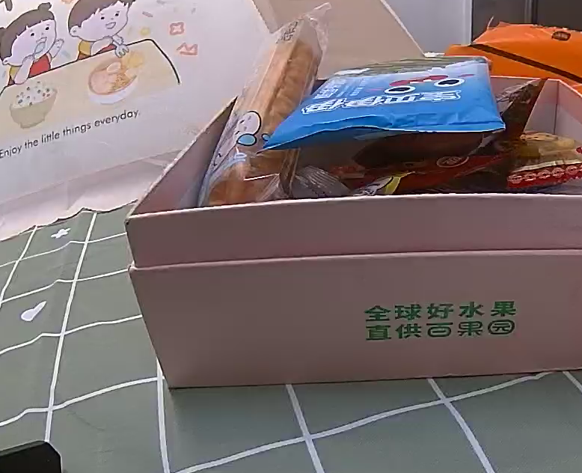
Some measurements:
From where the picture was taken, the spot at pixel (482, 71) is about 0.250 metres away.
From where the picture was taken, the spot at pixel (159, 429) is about 0.183 metres away.
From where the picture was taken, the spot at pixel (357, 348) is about 0.182 metres away.
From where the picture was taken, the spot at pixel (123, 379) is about 0.211 metres away.
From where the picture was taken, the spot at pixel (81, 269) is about 0.303 metres away.
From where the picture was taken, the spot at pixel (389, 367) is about 0.184 metres away.
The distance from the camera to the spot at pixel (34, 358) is 0.233 metres.
